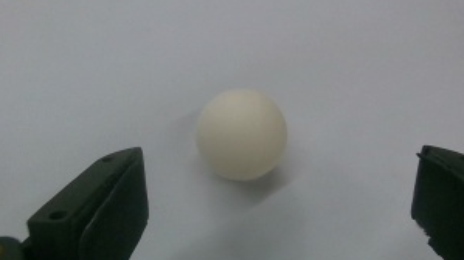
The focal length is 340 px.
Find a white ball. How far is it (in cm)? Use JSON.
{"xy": [241, 124], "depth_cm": 13.3}
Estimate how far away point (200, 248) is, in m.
0.139
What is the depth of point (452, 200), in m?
0.064
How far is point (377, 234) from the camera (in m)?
0.147
